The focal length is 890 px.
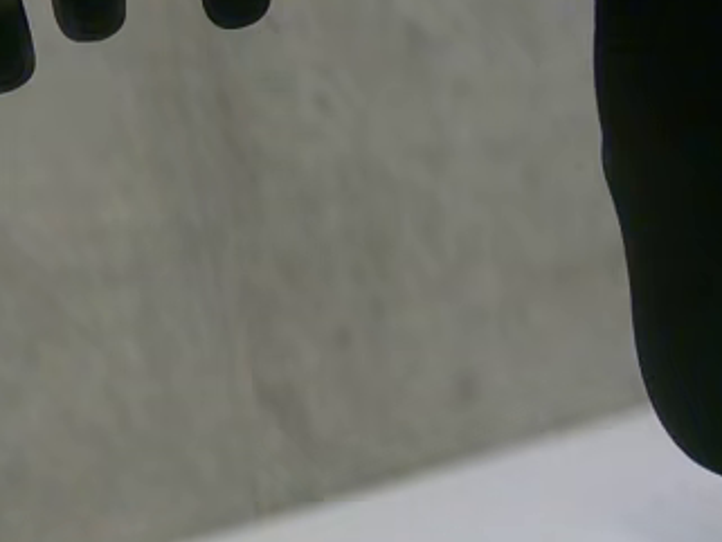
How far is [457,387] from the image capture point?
2.758 feet

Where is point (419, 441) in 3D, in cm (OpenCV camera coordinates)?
(5.3, 16.0, 82.9)

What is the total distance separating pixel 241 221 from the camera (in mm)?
741

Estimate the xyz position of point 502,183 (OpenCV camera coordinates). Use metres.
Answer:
(0.127, -0.079, 0.839)

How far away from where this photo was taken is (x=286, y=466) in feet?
2.549

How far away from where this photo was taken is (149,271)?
712 millimetres

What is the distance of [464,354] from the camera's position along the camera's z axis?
0.840 m

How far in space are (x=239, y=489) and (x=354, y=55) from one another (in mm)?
388

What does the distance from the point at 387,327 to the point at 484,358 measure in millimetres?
107

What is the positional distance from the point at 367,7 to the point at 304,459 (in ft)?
1.299

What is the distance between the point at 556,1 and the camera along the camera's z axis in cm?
84.2

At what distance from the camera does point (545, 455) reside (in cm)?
83.8

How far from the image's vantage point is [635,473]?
76.9 centimetres

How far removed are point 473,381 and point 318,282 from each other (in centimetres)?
18.6

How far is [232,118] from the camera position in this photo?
73.0 cm

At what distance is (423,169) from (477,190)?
0.058 m

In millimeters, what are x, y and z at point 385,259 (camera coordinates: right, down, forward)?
(20, -9, 798)

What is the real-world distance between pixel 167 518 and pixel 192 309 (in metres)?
0.183
